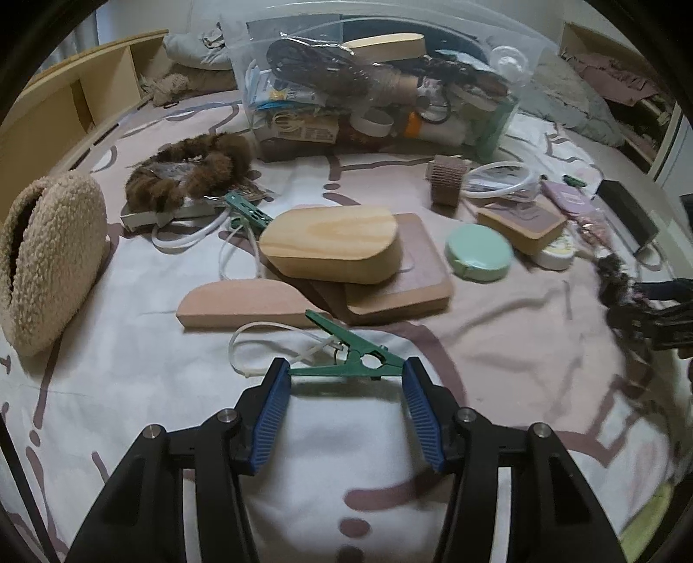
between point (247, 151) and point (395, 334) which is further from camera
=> It would be point (247, 151).
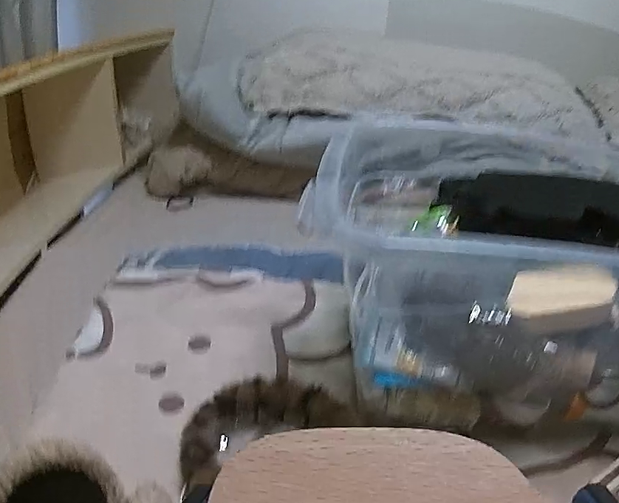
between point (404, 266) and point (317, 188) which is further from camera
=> It would be point (317, 188).
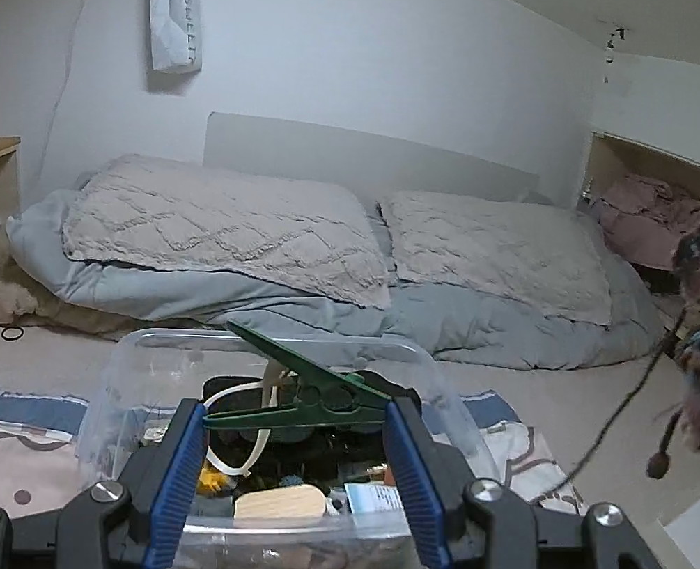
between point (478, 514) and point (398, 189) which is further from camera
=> It would be point (398, 189).
